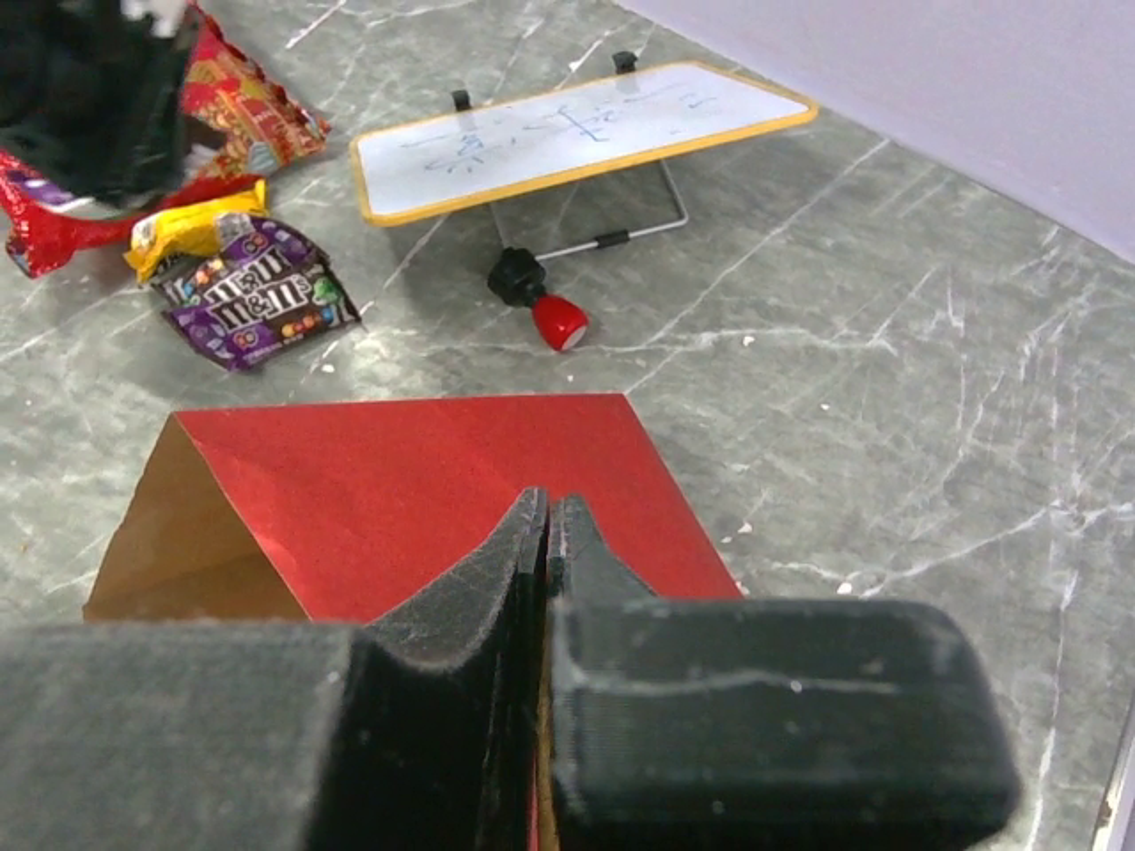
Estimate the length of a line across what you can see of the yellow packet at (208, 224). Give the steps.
Actual span ≈ 10.4 cm
Edges: (125, 256), (264, 204)
Span in the image = √((264 - 125)² + (256 - 204)²) = 148 px
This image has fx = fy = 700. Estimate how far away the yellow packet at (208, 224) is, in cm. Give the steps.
Distance from the camera = focal length · actual span / span in the image = 700 · 10.4 / 148 = 49.2 cm
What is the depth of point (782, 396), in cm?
52.2
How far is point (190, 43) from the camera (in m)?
0.312
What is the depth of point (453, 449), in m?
0.301
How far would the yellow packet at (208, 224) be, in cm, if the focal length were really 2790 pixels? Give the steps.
Distance from the camera = focal length · actual span / span in the image = 2790 · 10.4 / 148 = 196.1 cm
